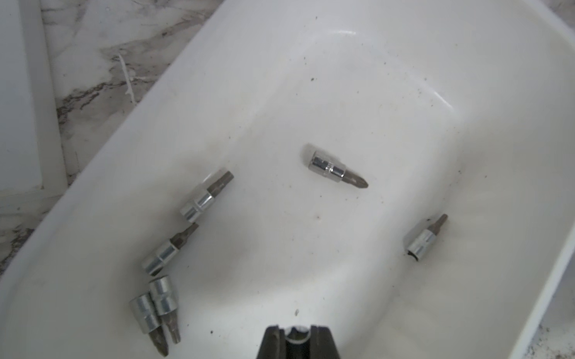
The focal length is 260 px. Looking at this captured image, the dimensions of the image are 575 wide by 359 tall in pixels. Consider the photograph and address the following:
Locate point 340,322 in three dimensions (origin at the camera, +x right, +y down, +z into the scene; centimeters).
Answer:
(3.2, 8.1, 15.1)

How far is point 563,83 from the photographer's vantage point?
4.58 inches

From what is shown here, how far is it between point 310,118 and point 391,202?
0.233 feet

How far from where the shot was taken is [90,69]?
159 mm

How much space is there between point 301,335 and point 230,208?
0.273ft

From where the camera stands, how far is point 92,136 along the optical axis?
154 millimetres

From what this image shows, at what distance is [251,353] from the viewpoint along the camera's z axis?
0.469ft

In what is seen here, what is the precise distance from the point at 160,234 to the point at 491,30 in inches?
7.62

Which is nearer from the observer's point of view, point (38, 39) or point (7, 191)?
point (7, 191)

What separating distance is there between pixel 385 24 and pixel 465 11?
1.61 inches

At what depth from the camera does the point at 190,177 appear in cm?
15.2

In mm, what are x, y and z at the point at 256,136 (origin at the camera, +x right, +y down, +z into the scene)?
(-19, -24, 159)

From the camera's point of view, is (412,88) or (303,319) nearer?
(303,319)

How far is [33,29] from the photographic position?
0.15 metres

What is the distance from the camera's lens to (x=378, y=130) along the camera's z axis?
0.17 m

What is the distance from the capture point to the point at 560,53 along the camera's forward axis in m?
0.11

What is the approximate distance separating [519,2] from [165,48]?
181 mm

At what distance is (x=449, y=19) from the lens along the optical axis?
131 mm

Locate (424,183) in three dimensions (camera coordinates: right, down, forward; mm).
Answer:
(89, 3, 167)

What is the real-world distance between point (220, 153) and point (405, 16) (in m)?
0.12
